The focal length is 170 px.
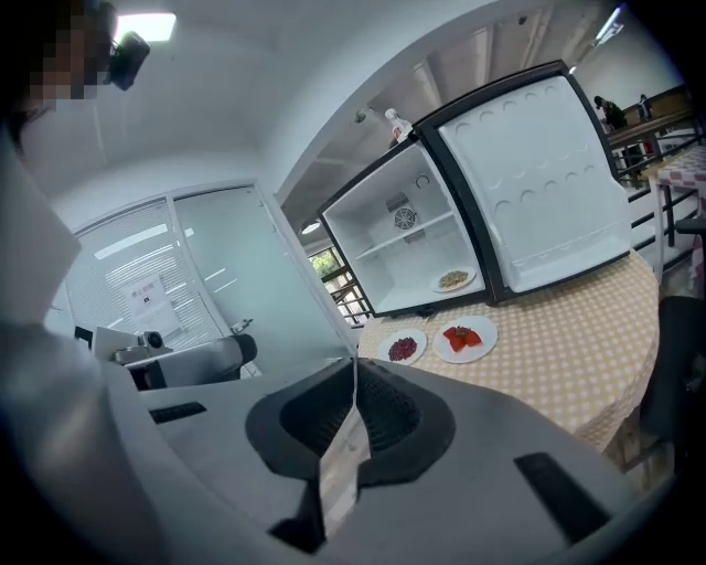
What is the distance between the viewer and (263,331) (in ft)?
4.57

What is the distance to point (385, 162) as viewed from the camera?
38.7cm

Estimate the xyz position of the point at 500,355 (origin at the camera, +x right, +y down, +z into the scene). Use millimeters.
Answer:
(287, 152, 248)

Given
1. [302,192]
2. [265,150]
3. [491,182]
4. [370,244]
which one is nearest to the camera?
[491,182]

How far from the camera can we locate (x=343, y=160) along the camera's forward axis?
10.140ft

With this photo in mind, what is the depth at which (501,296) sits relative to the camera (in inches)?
12.83

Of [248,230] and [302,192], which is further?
[302,192]

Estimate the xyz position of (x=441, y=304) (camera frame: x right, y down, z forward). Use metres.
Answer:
(0.271, 0.078, 0.476)

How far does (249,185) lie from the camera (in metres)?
1.62

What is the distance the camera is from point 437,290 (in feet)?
1.62

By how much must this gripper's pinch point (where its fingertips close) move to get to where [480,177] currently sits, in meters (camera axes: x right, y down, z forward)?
(0.263, -0.259, 0.152)

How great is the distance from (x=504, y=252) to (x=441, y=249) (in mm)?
348

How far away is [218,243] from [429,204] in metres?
1.71

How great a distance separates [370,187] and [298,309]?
59.54 inches

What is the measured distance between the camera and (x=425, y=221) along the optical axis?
0.58 meters

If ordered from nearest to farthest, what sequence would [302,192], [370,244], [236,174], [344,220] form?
[344,220]
[370,244]
[236,174]
[302,192]

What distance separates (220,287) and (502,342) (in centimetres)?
175.7

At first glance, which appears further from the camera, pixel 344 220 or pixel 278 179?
pixel 278 179

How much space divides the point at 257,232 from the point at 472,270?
1.87 metres

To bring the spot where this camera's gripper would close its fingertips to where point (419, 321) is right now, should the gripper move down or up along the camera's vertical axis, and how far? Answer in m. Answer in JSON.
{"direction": "down", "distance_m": 0.091}

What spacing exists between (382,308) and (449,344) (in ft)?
0.97

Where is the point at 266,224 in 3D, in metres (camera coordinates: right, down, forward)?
(-0.982, -0.608, 1.702)

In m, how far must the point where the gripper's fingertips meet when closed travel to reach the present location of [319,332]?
1.83

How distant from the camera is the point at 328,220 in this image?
1.869ft

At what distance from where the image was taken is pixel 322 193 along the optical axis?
10.771 feet

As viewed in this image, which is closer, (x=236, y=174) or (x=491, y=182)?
(x=491, y=182)

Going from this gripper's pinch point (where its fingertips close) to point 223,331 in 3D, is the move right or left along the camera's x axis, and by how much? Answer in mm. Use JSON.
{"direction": "left", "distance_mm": 1041}
